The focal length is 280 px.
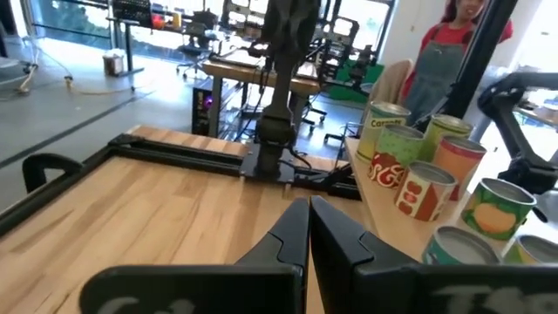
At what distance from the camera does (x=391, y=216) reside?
36.5 centimetres

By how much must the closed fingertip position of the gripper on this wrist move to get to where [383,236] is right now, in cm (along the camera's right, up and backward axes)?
(10.8, -7.0, -21.8)

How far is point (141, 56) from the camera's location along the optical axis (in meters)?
4.535

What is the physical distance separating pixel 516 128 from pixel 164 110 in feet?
10.633

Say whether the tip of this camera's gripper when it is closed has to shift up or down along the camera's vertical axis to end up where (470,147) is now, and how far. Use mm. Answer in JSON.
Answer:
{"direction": "up", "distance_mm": 37}

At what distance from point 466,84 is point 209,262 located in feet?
1.854

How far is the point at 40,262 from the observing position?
0.381 m

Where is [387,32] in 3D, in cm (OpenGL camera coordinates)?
(144.1, 173.7, -383.2)

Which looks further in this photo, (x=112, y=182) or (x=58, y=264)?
(x=112, y=182)

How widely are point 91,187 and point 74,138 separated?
2291 mm

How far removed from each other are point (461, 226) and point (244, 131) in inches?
93.83

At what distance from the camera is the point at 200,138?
0.803 metres

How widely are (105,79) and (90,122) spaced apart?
137.3 cm

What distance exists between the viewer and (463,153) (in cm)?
39.6

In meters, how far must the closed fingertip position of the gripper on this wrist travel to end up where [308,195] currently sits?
0.539

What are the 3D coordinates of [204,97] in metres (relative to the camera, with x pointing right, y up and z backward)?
(-0.682, 0.552, -2.485)

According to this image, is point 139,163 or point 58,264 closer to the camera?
point 58,264

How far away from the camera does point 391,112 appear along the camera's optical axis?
0.464 metres

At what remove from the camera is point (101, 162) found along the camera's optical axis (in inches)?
23.97

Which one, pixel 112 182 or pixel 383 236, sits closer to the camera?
pixel 383 236

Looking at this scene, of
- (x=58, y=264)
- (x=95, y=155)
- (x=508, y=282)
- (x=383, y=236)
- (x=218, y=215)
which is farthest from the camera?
(x=95, y=155)

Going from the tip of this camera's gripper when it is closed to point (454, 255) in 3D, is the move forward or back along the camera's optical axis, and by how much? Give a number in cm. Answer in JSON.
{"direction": "forward", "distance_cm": 17.6}

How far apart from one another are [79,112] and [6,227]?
9.571 ft

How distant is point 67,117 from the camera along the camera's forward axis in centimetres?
266.3

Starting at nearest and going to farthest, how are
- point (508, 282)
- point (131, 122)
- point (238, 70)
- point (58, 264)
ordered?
point (508, 282) → point (58, 264) → point (238, 70) → point (131, 122)

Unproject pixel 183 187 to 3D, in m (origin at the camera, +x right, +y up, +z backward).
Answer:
(-0.206, -0.057, -0.591)

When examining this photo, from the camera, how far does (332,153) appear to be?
2.743m
